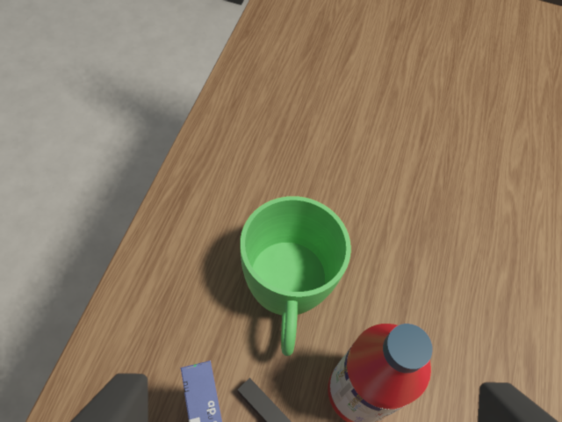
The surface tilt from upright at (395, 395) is 29 deg.
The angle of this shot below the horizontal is 60 deg.
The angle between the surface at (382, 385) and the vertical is 29 deg.
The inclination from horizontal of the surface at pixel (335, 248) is 85 deg.
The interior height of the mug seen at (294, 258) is 73 mm.
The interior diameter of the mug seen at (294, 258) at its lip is 90 mm.
